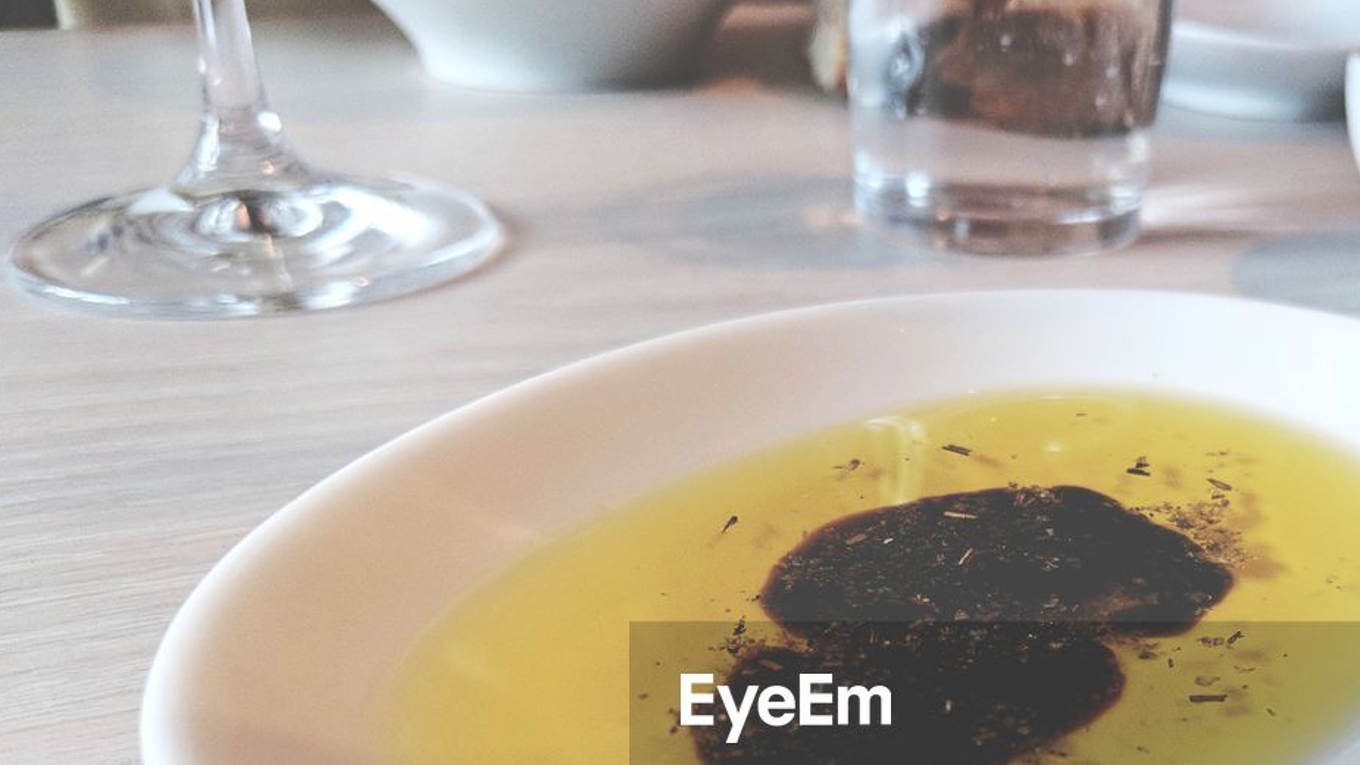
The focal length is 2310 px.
real length of the wine glass base at (255,247) = 0.085 m
the wine glass base at (255,247) observed depth = 0.401 m
